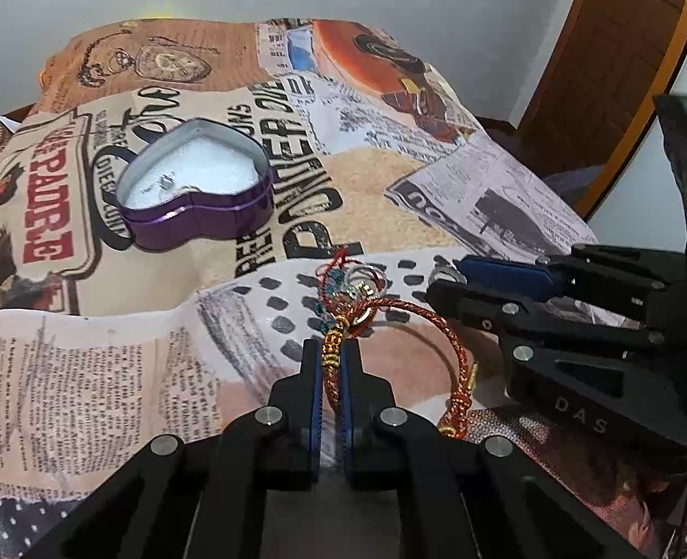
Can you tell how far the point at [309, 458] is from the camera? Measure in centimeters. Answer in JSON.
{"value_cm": 7.1}
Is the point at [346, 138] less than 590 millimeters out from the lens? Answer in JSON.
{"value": true}
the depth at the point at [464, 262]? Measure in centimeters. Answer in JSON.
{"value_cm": 17.4}
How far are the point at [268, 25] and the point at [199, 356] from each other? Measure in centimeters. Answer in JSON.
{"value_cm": 77.3}
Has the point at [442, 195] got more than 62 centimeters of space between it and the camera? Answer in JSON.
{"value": false}
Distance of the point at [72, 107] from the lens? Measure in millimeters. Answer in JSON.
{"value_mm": 292}
